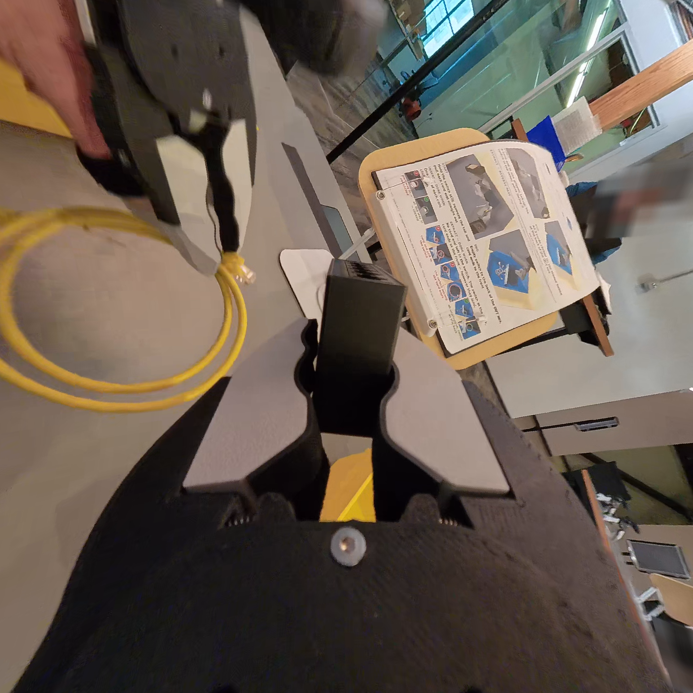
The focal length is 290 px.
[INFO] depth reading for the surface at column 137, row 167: 13.2 cm.
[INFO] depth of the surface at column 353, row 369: 9.1 cm.
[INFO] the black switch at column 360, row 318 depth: 8.5 cm.
